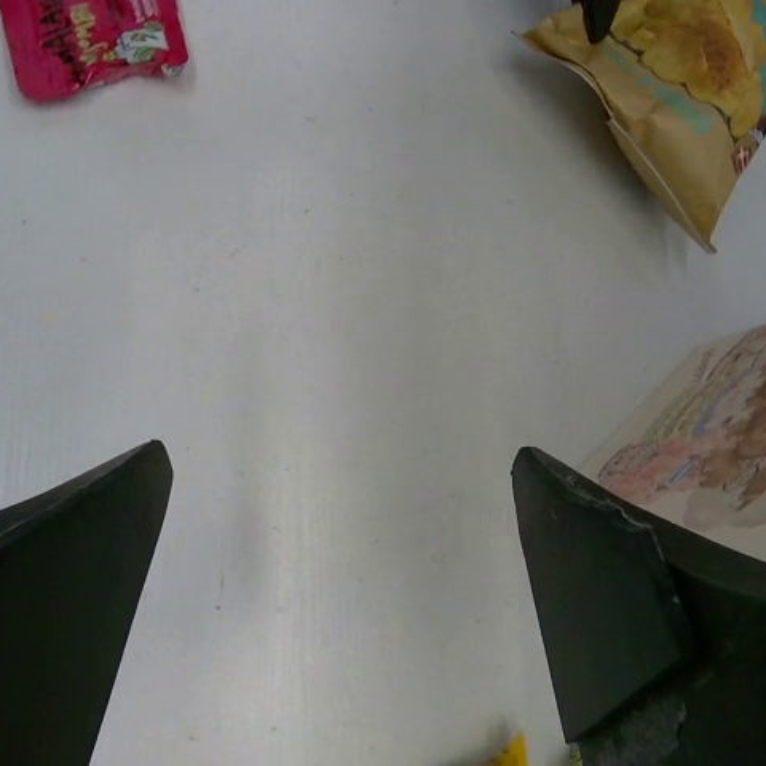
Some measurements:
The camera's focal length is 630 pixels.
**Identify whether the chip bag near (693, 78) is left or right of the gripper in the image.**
right

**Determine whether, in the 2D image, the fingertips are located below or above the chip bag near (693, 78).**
below

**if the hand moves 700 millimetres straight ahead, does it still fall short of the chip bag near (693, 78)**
no

